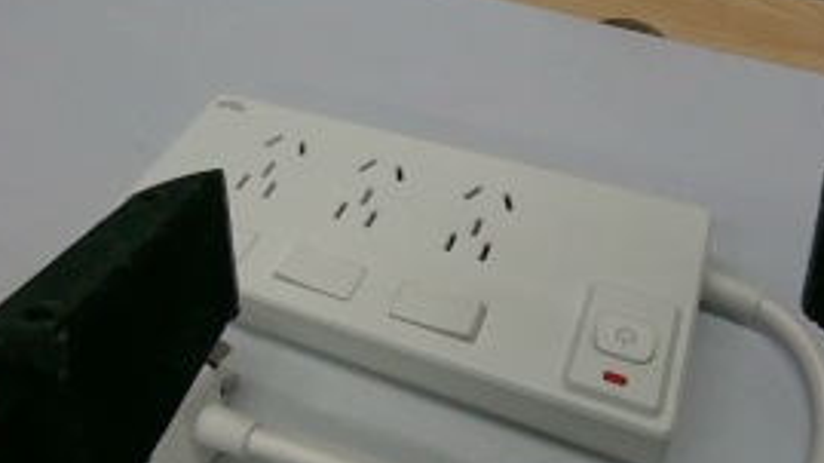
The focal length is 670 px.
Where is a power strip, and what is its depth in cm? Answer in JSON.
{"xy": [491, 277], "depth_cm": 22.1}
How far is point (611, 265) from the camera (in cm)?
22.1
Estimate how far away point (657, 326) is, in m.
0.203
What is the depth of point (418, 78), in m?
0.332
